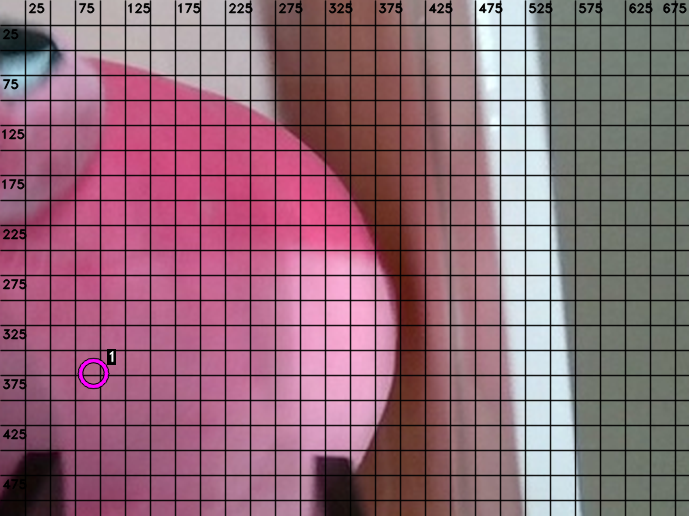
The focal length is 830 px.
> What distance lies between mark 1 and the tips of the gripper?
3.3 centimetres.
